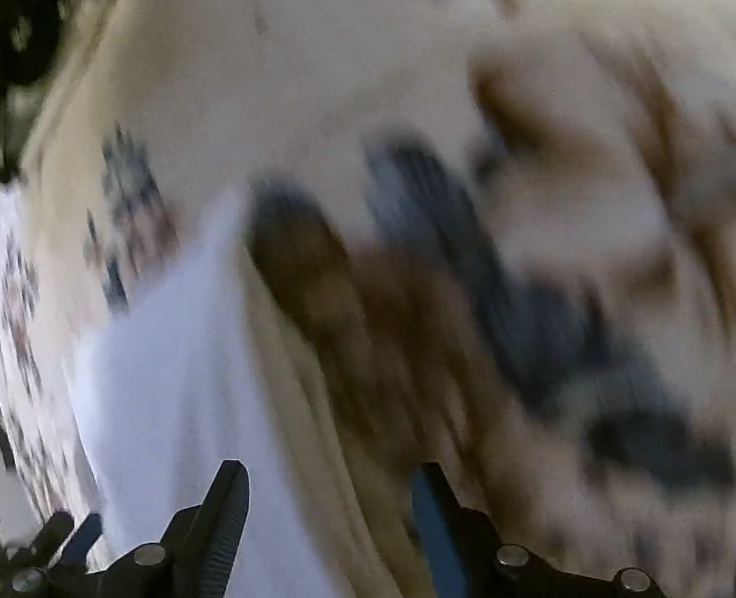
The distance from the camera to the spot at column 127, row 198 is 0.236 m.
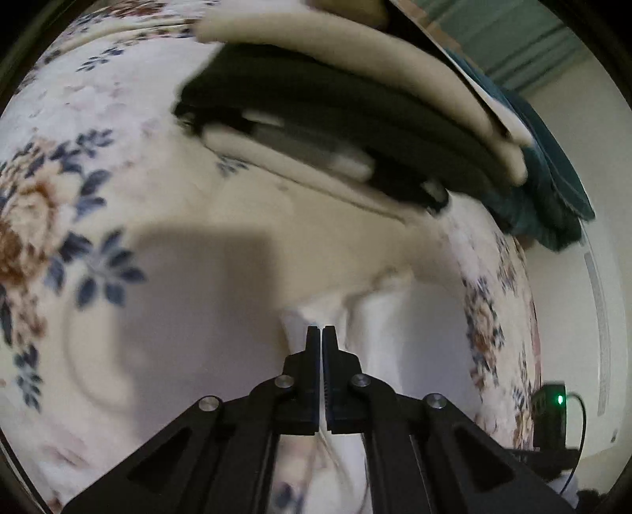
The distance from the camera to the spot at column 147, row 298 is 0.119 m.
